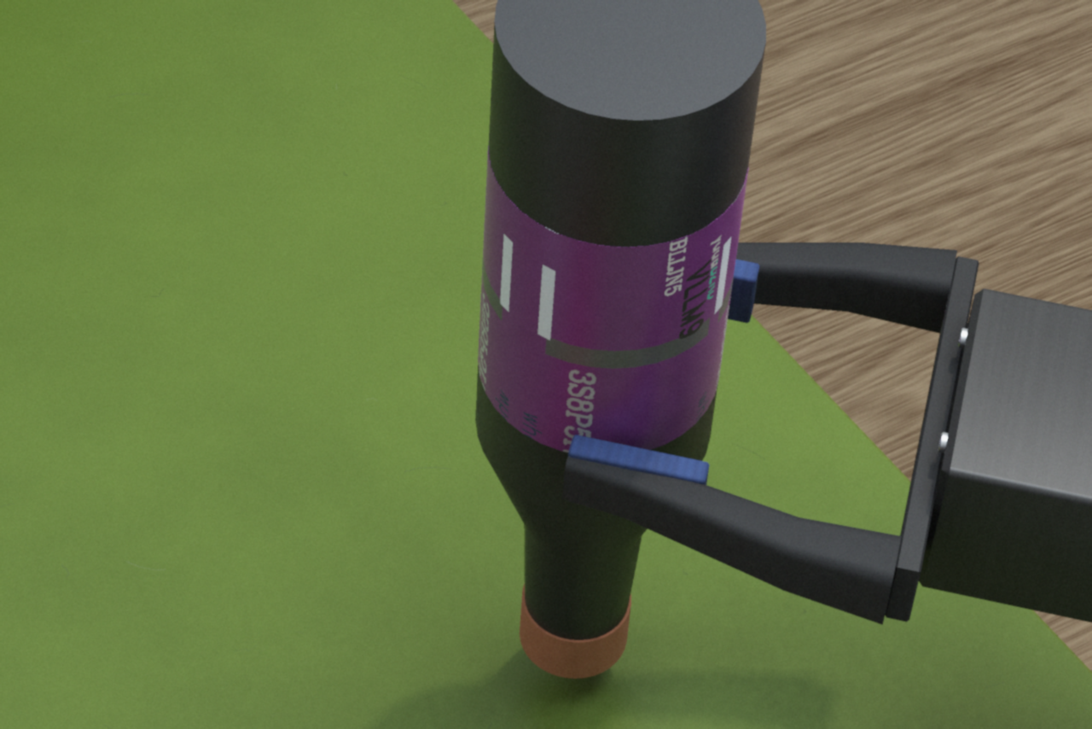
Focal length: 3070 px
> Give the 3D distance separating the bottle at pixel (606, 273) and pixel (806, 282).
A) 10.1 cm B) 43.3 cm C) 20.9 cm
A) 10.1 cm
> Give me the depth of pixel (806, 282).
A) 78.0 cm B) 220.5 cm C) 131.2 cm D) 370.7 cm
A) 78.0 cm
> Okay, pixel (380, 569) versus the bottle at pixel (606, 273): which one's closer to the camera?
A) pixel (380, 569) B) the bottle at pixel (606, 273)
B) the bottle at pixel (606, 273)
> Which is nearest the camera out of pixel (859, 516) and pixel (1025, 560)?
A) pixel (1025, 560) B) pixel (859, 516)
A) pixel (1025, 560)
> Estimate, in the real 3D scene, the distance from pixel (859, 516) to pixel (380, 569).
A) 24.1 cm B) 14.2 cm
B) 14.2 cm
